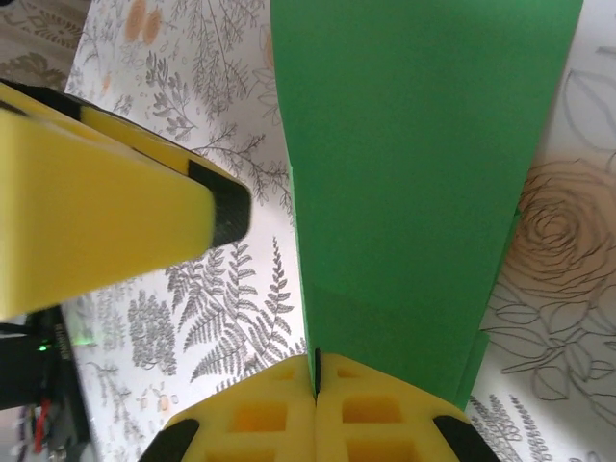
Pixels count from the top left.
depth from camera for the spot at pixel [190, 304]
22.1 centimetres
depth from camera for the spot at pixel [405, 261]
12.3 centimetres
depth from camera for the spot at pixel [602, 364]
9.4 centimetres
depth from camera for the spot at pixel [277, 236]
17.7 centimetres
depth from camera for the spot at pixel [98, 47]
38.1 centimetres
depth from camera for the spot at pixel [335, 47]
14.9 centimetres
